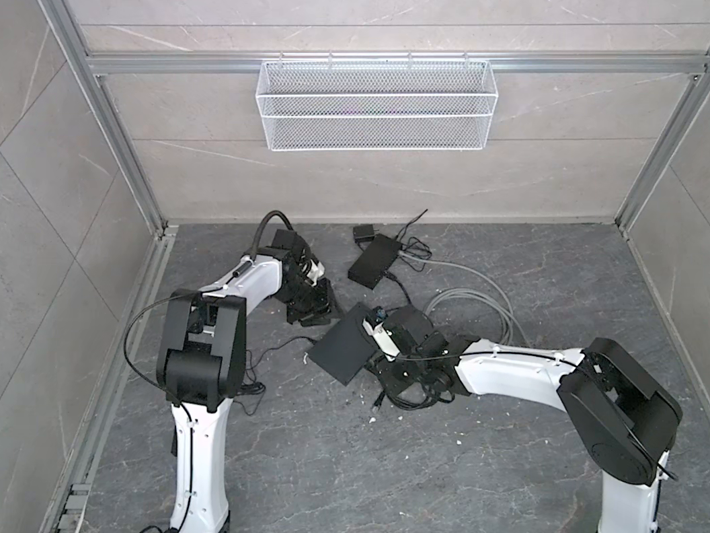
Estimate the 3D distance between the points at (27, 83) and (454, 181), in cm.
86.4
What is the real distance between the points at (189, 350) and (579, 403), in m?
0.446
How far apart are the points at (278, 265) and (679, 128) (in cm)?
89.4
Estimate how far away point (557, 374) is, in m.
0.539
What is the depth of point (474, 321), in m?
1.049
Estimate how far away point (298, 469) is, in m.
0.851
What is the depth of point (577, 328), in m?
1.046
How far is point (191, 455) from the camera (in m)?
0.616
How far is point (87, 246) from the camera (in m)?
0.966
